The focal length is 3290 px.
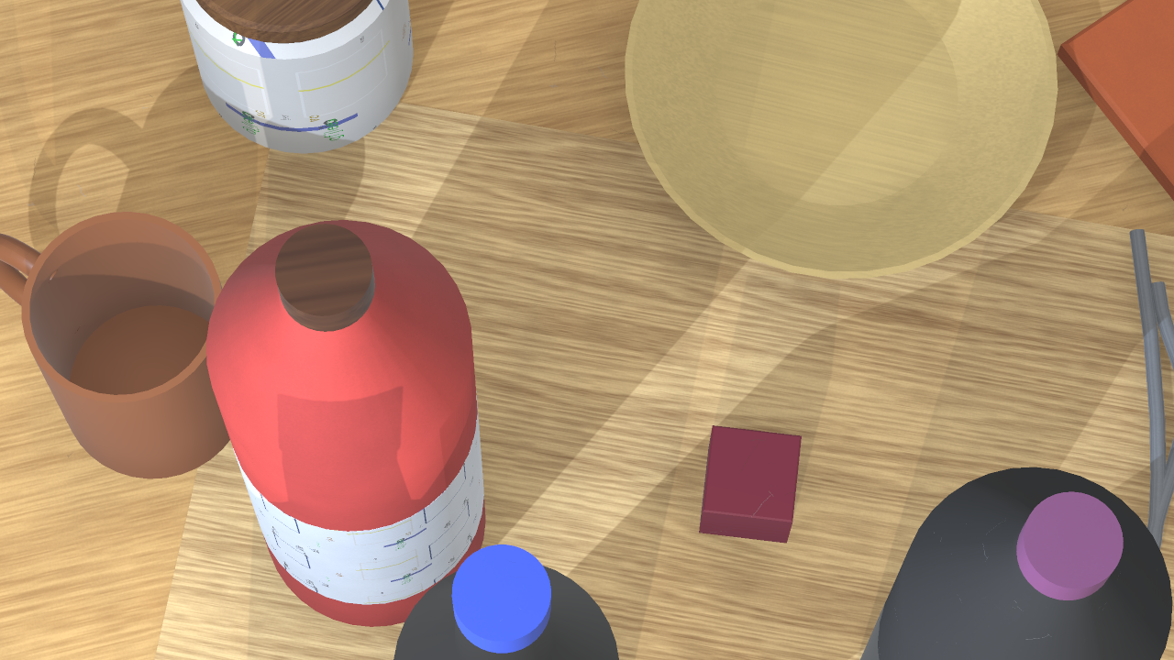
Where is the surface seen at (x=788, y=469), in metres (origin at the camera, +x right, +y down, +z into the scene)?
(0.078, 0.054, 1.279)

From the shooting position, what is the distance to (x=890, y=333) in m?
1.33

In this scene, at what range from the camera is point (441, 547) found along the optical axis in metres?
1.22

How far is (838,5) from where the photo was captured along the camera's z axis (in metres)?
1.37

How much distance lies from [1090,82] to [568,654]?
16.41 inches

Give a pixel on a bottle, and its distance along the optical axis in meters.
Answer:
[352,415], 1.055 meters

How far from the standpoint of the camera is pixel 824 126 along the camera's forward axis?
1.36 m

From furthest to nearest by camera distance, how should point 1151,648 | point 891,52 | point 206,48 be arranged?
point 891,52 > point 206,48 > point 1151,648

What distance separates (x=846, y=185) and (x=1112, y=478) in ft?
0.53

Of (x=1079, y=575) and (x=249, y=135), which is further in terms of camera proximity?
(x=249, y=135)

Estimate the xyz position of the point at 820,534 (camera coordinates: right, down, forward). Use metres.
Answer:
(0.093, 0.082, 1.308)

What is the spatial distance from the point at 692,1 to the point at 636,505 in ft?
0.70

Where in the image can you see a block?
(750, 484)

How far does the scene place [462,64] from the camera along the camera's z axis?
1367 millimetres

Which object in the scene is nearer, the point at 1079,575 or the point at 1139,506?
the point at 1079,575

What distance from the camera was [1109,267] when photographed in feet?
4.41

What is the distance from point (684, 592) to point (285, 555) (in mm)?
170

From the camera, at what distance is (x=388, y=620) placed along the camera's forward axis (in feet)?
4.22

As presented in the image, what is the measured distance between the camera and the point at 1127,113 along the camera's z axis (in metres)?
1.35
